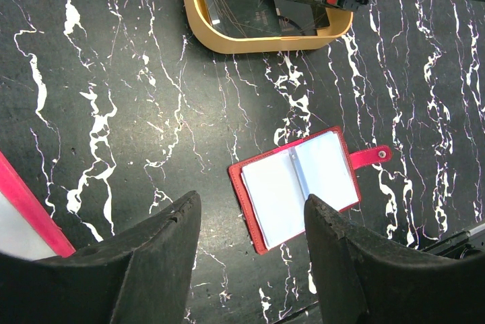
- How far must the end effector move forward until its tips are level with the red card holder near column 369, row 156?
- Still 17.9 cm.
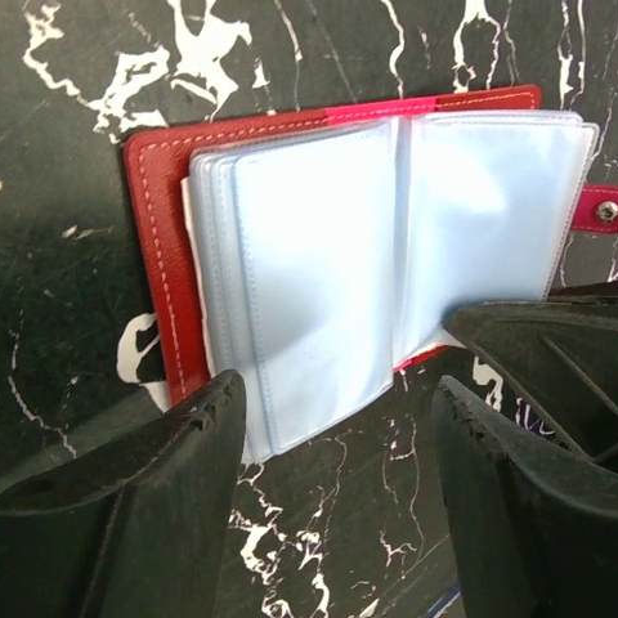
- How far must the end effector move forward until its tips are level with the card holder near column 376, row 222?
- Still 4.9 cm.
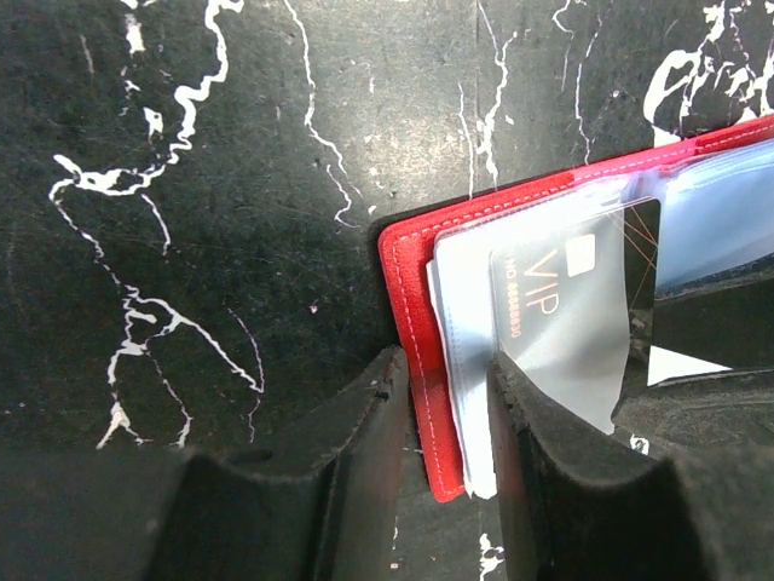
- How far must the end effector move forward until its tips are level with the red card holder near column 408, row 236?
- Still 1.4 cm.
